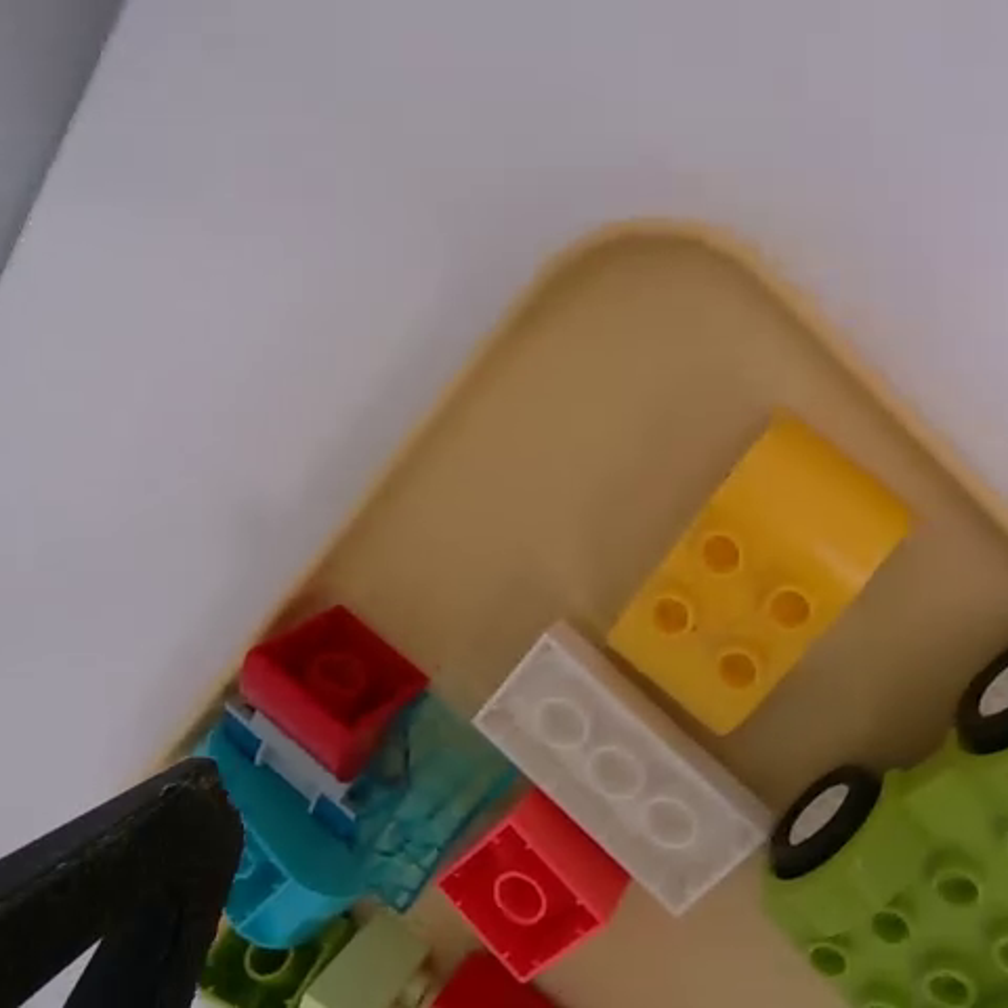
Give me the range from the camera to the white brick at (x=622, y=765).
About 17.9cm from the camera.
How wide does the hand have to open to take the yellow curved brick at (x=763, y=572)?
Probably around 3.1cm.
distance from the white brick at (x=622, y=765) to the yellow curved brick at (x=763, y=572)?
Straight line: 5.8cm.
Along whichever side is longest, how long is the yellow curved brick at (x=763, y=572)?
I'd put the yellow curved brick at (x=763, y=572) at 5.9cm.
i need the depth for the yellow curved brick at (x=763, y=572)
Estimated at 15.0cm.
